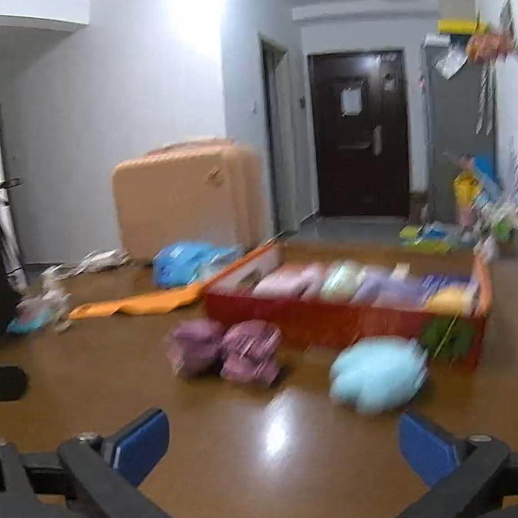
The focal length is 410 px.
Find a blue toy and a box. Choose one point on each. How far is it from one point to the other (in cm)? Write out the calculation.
Blue toy: at (376, 373), depth ≈ 35.6 cm
Box: at (343, 315), depth ≈ 41.6 cm
Offset in the image plane ≈ 5.6 cm
Depth offset = 41.6 - 35.6 = 6.0 cm
Distance = √(offset in the image plane² + depth offset²) = √(5.6² + 6.0²) = 8.2 cm
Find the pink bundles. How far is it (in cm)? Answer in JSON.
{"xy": [251, 352], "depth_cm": 40.9}
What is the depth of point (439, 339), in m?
0.387
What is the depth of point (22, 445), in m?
0.327
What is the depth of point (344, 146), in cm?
462.6
